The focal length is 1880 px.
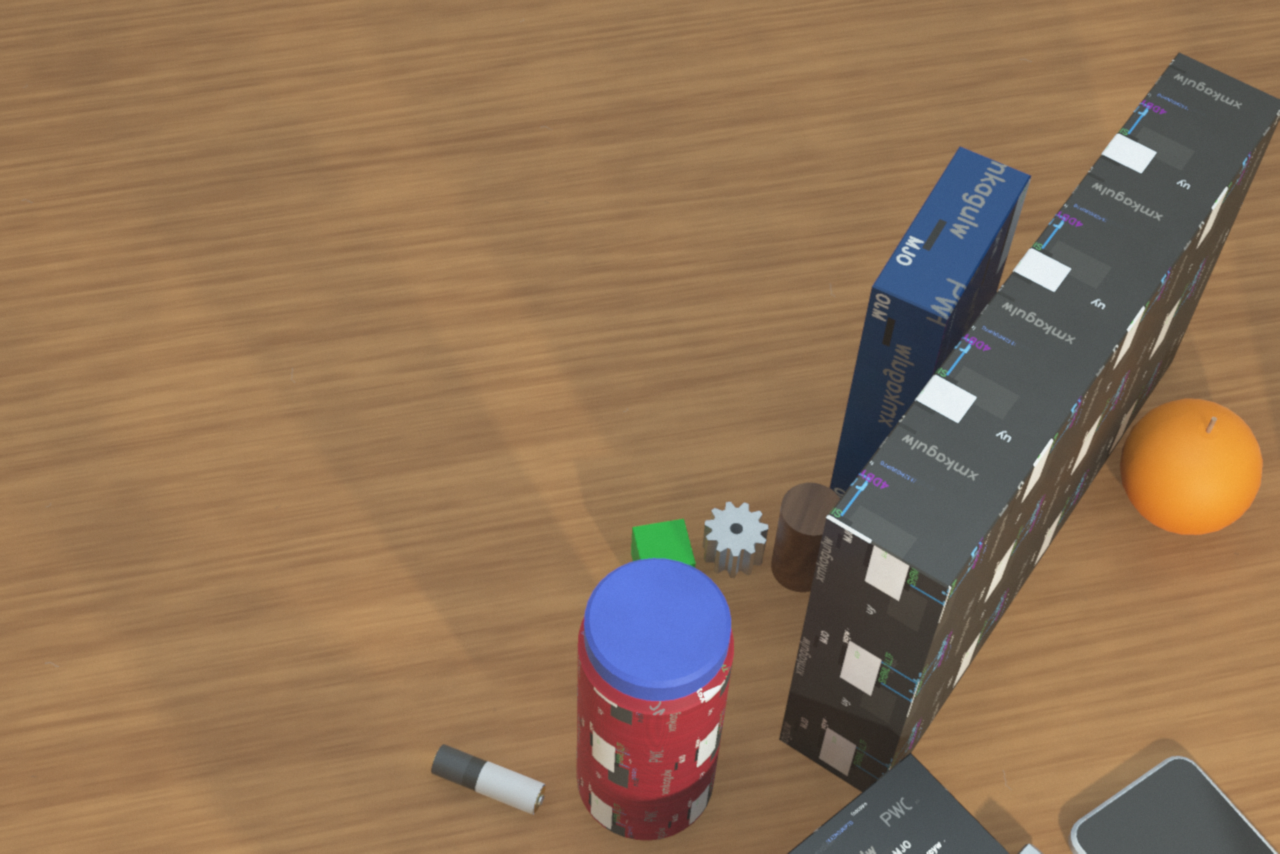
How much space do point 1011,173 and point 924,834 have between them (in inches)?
11.22

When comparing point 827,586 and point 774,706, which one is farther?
point 774,706

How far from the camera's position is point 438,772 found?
83.7 centimetres

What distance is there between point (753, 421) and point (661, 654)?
267 mm

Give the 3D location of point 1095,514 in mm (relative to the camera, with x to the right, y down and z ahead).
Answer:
(226, 43, 936)

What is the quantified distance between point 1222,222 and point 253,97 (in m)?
0.544

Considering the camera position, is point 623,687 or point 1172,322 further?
point 1172,322

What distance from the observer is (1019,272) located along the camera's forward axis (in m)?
0.771

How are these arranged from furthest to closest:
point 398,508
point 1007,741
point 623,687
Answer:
point 398,508
point 1007,741
point 623,687

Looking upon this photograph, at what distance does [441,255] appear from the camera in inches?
40.05

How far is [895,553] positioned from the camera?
69.3cm

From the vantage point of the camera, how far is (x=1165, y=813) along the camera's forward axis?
2.750ft

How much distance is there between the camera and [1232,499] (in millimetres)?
890

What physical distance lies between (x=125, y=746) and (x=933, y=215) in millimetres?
430

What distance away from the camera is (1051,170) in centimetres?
106.6

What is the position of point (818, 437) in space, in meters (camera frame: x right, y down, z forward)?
(0.091, 0.005, 0.957)

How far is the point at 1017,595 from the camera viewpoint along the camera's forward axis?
2.981ft
